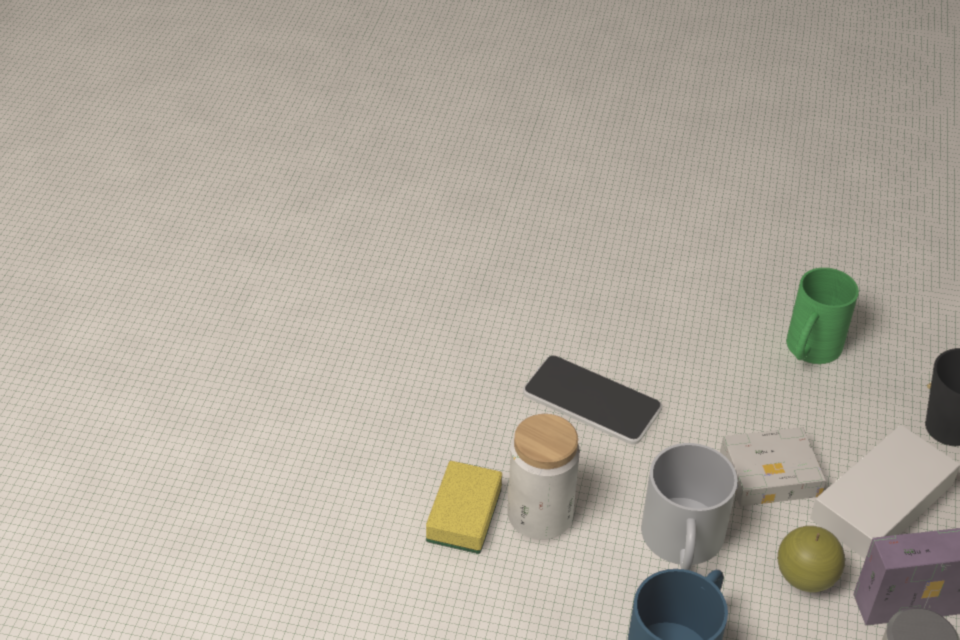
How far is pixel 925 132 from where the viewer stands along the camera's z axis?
2.067 m

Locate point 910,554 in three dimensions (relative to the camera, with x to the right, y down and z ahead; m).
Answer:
(0.417, 0.227, 1.426)

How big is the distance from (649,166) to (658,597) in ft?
2.424

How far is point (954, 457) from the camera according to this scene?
164.2 cm

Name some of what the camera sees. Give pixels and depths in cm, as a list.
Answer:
- jar (543, 476): 146.9 cm
- phone (593, 399): 168.1 cm

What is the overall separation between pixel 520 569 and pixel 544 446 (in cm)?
14.3

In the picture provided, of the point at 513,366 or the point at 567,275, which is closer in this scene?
the point at 513,366

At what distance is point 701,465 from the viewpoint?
1.545 meters

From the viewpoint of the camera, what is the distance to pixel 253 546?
1.535 meters

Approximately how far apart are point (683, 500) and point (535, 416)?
208 millimetres

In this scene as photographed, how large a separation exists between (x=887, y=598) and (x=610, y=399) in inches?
15.31

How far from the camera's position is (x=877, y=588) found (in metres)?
1.440

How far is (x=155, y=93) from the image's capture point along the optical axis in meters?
2.092

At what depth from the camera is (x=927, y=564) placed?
55.85 inches

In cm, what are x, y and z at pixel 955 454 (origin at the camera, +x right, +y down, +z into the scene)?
(53.2, 15.0, 164.6)

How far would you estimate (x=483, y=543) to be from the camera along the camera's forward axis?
1.538 meters

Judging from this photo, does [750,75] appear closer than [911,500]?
No

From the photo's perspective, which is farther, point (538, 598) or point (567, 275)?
point (567, 275)
